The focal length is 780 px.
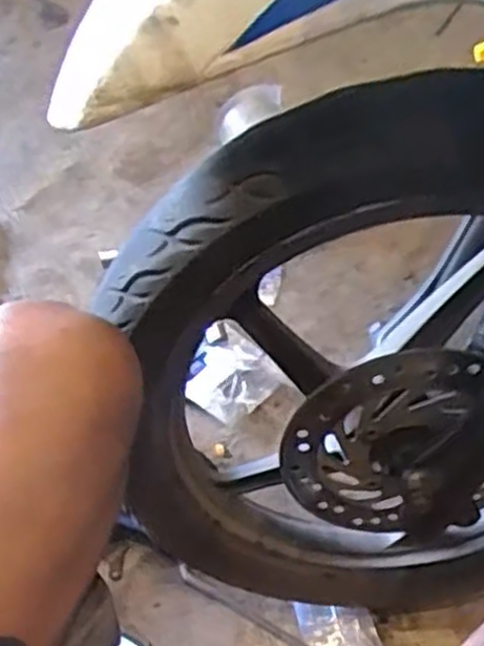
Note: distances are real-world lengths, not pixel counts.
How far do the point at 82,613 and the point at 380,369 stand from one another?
259 mm

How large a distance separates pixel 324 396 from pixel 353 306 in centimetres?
45.1

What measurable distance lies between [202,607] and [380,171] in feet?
1.667

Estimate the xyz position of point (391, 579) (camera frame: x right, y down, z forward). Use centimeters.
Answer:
(14.2, 24.3, 71.3)

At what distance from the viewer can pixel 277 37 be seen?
0.403m

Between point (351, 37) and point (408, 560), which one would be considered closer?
point (351, 37)

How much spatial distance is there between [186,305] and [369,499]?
0.225 metres

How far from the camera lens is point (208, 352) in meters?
0.972

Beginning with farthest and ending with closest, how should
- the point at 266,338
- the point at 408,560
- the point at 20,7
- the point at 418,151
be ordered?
the point at 20,7 → the point at 408,560 → the point at 266,338 → the point at 418,151

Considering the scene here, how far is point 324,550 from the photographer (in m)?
0.719

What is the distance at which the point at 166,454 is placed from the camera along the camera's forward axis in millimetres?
609

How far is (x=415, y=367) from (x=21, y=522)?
0.921 ft

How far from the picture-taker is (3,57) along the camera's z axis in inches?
51.98

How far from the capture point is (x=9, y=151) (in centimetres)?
121.2

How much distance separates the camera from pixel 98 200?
1127 mm

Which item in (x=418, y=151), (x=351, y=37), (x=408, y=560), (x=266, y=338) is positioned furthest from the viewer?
(x=408, y=560)

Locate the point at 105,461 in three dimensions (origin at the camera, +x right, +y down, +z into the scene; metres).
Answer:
(-0.079, 0.081, 0.443)

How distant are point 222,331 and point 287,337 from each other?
407mm

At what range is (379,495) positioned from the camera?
61.4cm

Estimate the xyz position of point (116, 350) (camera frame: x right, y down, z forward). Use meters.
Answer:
(-0.074, 0.018, 0.460)

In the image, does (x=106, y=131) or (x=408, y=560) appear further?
(x=106, y=131)

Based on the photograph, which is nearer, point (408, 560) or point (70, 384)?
point (70, 384)

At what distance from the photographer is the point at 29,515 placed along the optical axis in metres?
0.410
